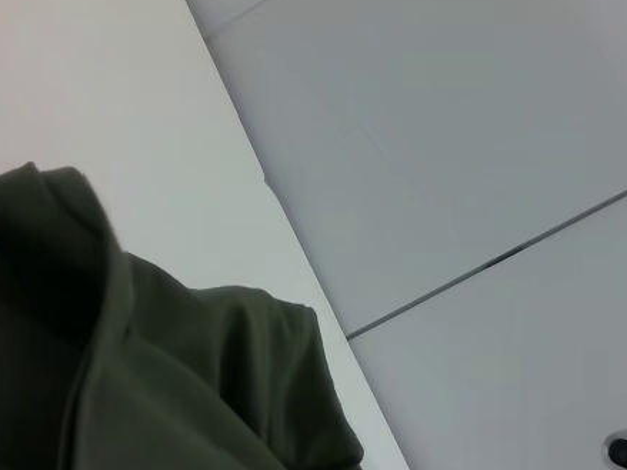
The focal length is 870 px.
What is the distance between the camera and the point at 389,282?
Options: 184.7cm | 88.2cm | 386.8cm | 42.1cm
88.2cm

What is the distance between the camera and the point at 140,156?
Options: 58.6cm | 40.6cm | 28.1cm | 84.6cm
58.6cm

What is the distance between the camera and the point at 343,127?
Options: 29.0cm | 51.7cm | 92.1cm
92.1cm

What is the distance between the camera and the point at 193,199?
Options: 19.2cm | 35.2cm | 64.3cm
64.3cm

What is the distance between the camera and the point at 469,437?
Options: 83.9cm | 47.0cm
83.9cm

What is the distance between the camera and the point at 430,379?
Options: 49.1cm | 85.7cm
85.7cm

